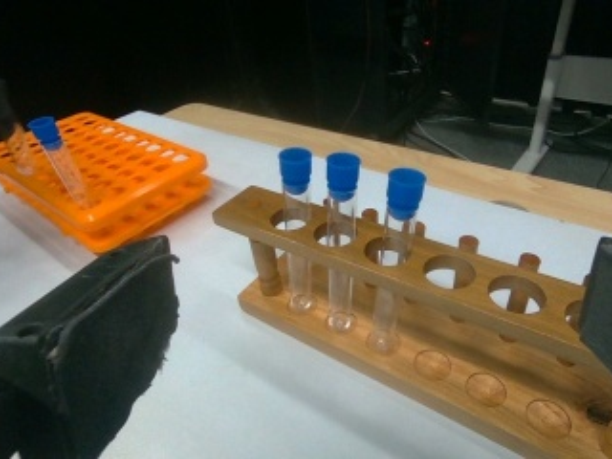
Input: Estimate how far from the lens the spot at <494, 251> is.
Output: Approximately 311 millimetres
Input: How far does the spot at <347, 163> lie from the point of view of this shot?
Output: Approximately 191 millimetres
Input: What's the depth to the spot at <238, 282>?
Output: Approximately 321 millimetres
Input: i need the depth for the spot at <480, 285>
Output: Approximately 172 millimetres
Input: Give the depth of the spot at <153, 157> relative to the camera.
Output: Approximately 403 millimetres
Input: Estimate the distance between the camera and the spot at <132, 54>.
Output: Approximately 1323 millimetres
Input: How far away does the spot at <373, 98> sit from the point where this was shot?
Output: Approximately 1611 millimetres
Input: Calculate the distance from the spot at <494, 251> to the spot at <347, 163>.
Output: Approximately 180 millimetres
